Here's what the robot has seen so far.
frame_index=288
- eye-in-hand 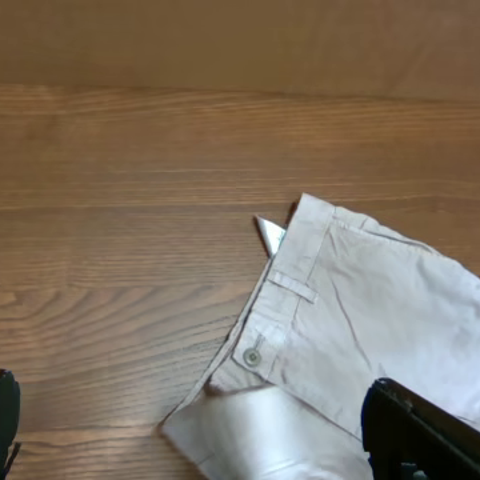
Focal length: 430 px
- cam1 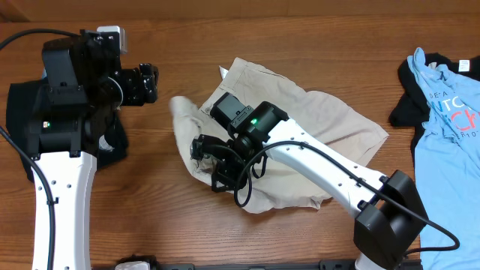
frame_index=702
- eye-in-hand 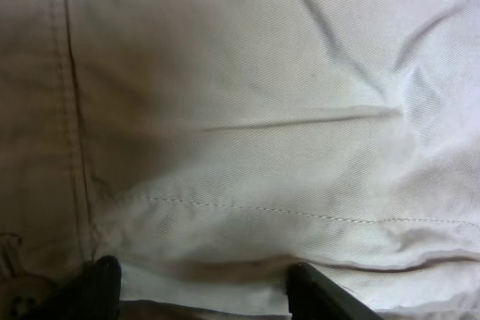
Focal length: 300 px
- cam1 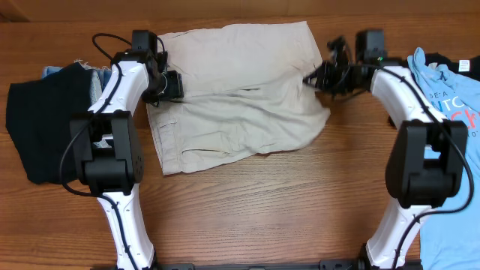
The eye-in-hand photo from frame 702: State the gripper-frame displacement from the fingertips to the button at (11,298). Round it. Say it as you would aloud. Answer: Left six centimetres; down zero centimetres; back one centimetre.
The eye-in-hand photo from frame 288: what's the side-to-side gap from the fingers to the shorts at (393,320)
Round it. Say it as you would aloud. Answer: Right twenty-one centimetres.
